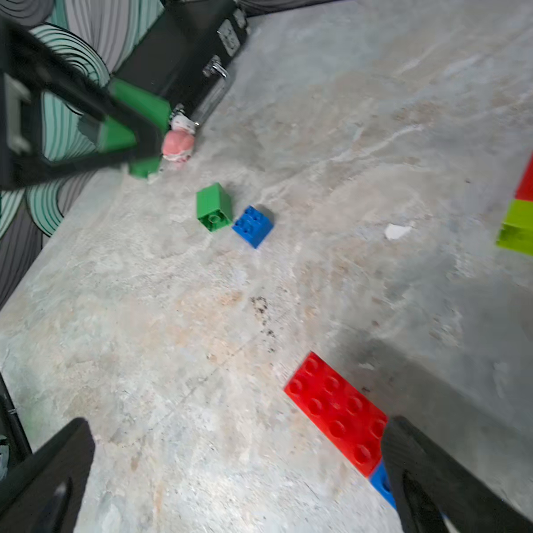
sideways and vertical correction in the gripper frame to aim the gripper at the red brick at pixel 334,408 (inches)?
right by 2.5 inches and down by 2.7 inches
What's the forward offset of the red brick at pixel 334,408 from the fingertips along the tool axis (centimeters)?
6.6 centimeters
